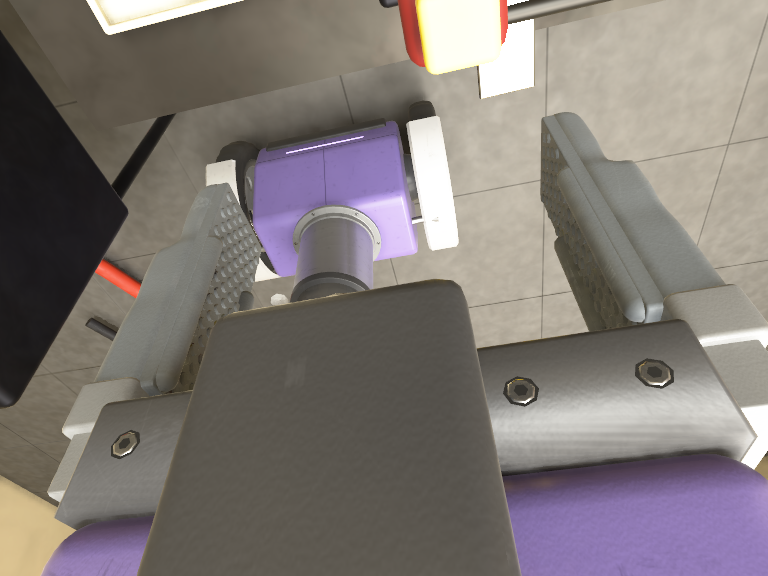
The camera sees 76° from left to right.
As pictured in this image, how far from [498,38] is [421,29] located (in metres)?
0.027

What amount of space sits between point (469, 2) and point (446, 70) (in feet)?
0.076

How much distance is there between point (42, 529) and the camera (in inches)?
112.98

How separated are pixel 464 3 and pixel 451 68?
0.021 m

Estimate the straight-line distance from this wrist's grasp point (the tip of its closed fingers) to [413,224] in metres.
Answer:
0.940

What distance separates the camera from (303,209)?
105.1 cm

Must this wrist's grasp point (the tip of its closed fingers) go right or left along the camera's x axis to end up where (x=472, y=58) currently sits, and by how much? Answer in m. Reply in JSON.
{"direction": "right", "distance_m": 0.031}

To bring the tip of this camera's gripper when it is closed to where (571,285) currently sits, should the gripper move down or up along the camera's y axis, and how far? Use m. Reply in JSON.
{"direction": "down", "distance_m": 0.031}

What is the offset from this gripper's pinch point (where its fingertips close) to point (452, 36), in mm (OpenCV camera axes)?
(23, -56, 15)

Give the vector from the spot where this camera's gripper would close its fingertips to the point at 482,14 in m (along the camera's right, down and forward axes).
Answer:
(0.032, -0.061, 0.010)

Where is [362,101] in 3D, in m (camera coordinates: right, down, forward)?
(-0.055, -0.477, 1.248)

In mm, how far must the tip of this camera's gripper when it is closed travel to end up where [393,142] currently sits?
970

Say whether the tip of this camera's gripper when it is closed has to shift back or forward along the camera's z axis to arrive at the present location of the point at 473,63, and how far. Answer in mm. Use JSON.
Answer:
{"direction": "forward", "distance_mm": 22}

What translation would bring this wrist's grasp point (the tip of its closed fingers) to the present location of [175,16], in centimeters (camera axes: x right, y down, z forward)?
(-16.2, -17.7, 22.0)

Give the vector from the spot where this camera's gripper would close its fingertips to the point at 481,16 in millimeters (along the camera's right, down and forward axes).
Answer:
(32, -61, 11)

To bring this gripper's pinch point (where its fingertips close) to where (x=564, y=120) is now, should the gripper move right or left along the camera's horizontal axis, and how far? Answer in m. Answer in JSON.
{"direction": "right", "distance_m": 0.048}

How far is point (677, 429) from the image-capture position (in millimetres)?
60

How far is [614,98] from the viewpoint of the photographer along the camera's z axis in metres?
1.256

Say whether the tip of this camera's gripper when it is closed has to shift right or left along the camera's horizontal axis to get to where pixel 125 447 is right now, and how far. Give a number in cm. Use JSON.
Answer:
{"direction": "left", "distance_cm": 4.1}

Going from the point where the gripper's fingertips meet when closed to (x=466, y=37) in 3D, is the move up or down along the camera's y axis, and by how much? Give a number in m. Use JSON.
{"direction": "up", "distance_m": 0.056}
